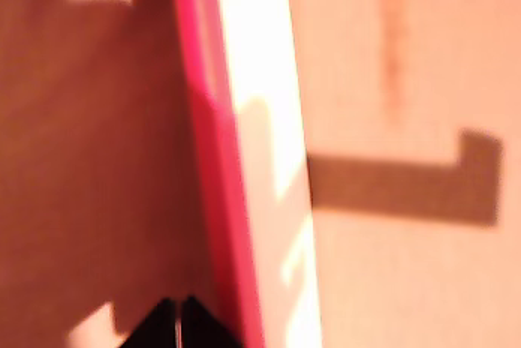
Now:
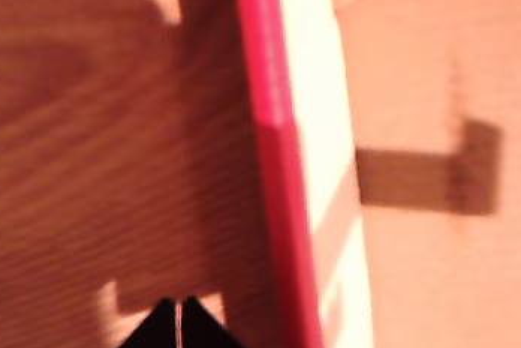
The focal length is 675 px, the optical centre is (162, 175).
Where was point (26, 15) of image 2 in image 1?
out of view
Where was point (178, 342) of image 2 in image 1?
on the gripper
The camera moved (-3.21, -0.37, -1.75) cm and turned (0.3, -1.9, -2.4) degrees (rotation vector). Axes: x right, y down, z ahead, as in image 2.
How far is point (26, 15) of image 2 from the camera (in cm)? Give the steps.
Same point in image 1: out of view, so can't triangulate
Estimated depth ≈ 15.2 cm
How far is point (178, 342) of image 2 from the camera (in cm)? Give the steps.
Same point in image 1: it moves with the camera, so can't triangulate
Estimated depth ≈ 11.5 cm
